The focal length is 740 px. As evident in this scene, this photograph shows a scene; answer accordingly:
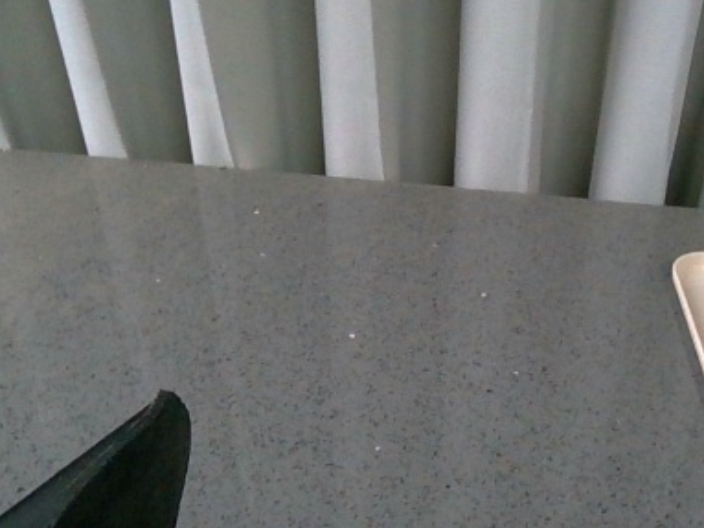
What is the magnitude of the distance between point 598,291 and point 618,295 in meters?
0.015

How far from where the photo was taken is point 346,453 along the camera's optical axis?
411mm

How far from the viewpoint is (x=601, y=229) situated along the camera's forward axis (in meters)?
0.625

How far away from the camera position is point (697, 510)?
0.366m

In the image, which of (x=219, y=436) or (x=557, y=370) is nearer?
(x=219, y=436)

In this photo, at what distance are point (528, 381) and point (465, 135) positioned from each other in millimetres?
300

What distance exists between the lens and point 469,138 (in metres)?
0.682

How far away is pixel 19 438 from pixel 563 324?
351 mm

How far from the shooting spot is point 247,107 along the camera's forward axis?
2.349 feet

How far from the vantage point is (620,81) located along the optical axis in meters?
0.621

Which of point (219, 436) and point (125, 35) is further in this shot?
point (125, 35)

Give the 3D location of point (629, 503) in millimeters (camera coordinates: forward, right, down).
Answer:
(373, 146, 126)

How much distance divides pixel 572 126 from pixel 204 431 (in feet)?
1.451

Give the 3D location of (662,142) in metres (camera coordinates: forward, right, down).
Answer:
(0.634, 0.278, -0.109)

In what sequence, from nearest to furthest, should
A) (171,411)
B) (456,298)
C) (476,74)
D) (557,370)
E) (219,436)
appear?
(171,411), (219,436), (557,370), (456,298), (476,74)

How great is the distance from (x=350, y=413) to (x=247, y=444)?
0.062m

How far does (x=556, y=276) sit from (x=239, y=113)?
341mm

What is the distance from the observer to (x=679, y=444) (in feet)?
1.329

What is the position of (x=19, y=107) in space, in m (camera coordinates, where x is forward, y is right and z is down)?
(0.795, -0.346, -0.163)

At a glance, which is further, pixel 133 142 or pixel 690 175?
pixel 133 142

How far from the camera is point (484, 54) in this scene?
62.7cm

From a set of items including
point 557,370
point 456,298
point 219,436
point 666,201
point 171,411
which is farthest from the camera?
point 666,201

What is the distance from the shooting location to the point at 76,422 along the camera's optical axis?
0.443m
